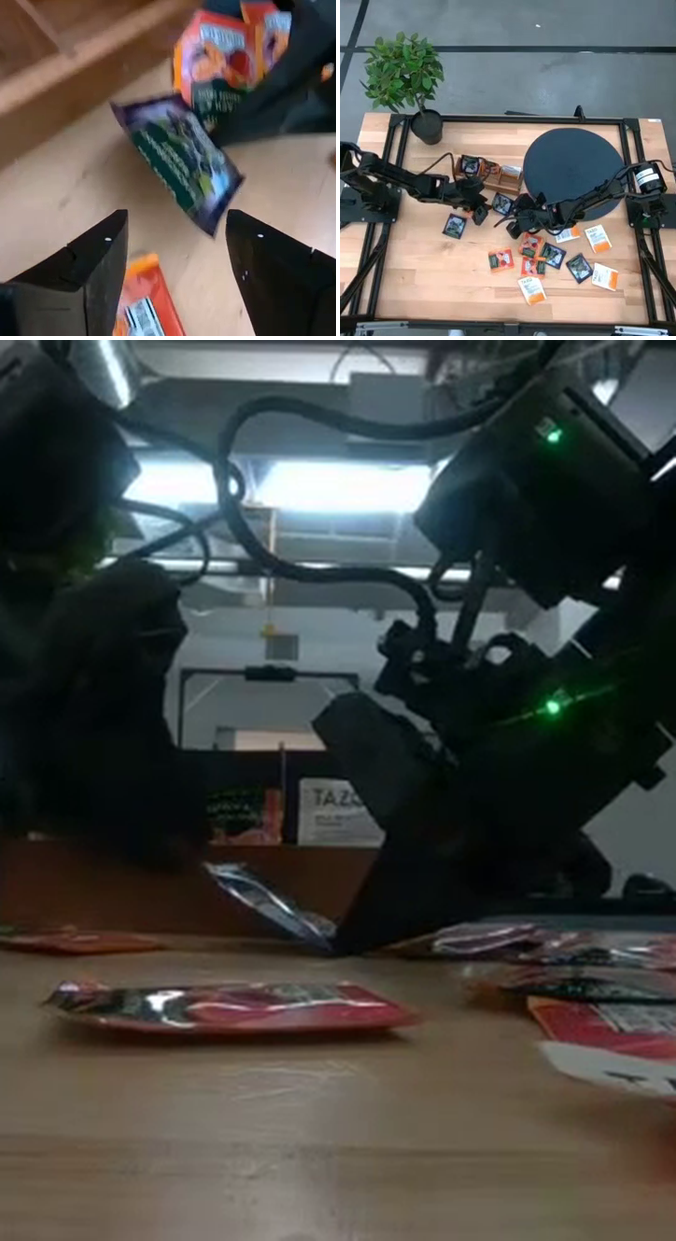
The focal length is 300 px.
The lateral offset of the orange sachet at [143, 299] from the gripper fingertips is 0.4 inches to the left.
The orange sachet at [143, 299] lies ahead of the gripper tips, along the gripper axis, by 0.3 inches.
